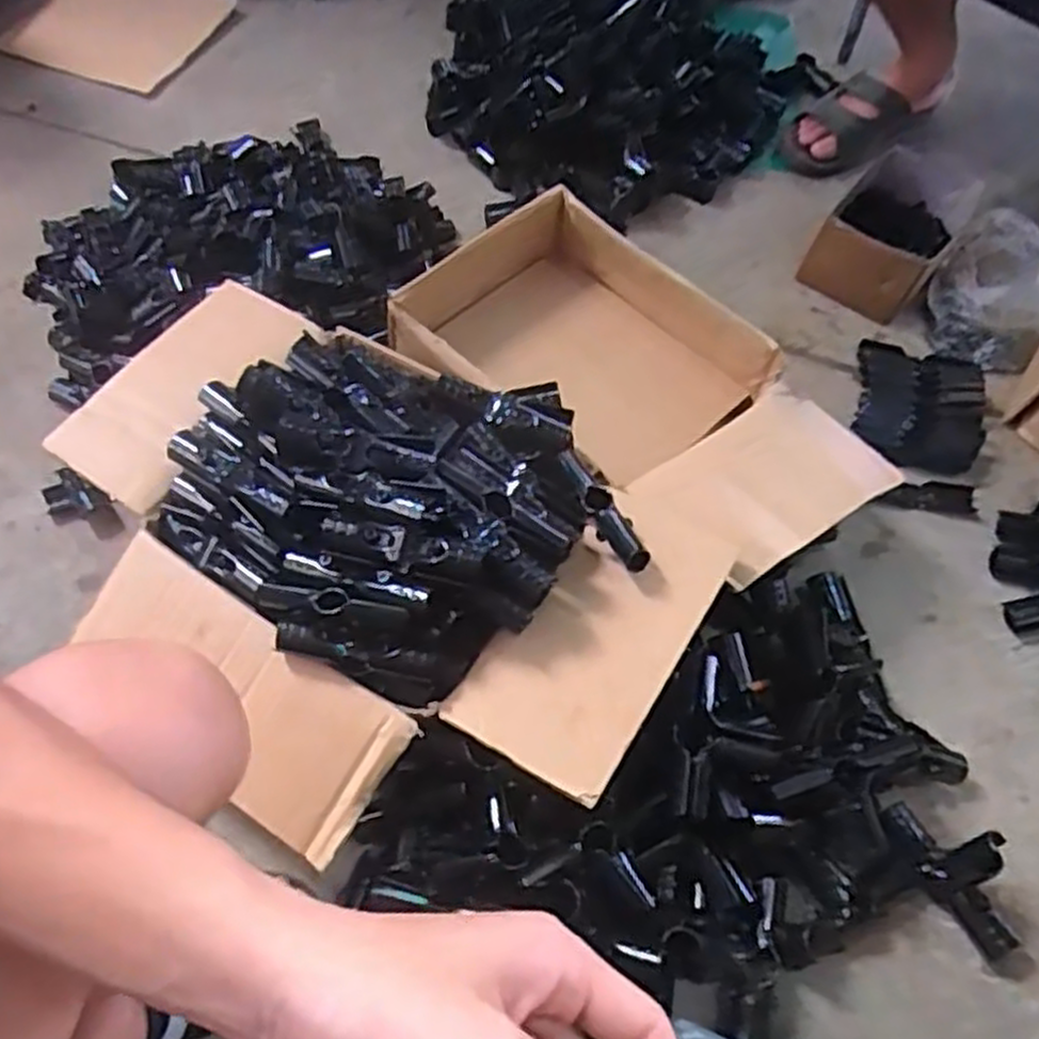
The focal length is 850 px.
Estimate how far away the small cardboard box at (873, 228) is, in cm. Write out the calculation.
Opposite edges: (896, 151), (808, 288)
Real size ~ 21.0 cm
Size in the image = sqrt((896 - 808)**2 + (288 - 151)**2) = 163 px
Depth = focal length * real size / size in the image = 850 * 21.0 / 163 = 109.5 cm
